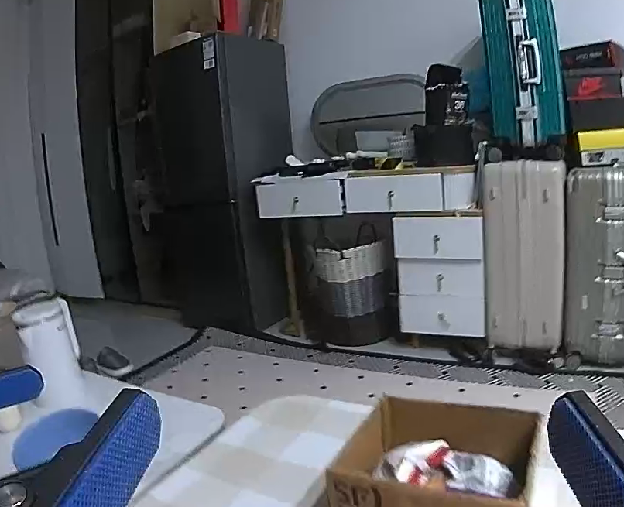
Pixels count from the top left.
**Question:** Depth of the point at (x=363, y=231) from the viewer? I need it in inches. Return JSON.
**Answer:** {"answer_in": 87.1}

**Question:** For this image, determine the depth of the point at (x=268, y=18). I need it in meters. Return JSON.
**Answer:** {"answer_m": 2.560}

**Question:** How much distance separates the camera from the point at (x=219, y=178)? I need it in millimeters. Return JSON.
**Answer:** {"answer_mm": 2355}

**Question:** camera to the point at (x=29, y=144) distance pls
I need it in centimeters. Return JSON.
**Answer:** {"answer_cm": 332.0}

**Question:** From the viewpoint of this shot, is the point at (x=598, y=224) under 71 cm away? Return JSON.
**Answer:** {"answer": false}

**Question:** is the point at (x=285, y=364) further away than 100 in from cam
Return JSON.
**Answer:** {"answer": false}

